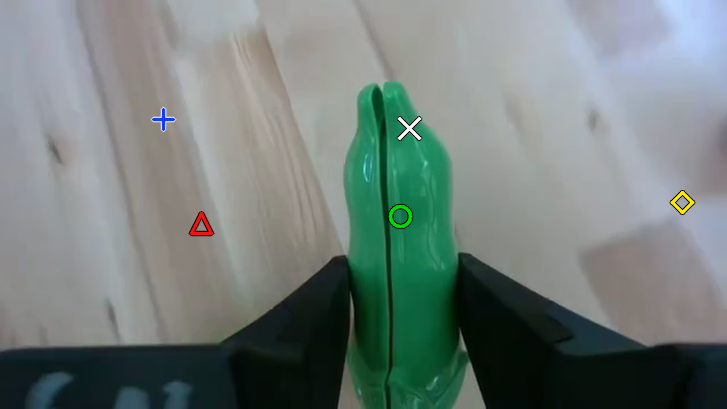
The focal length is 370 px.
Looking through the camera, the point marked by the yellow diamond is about 15.2 centimeters away.
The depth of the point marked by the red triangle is 15.1 centimeters.
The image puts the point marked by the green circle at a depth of 9.0 centimeters.
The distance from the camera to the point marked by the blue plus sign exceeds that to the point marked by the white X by 7.1 centimeters.
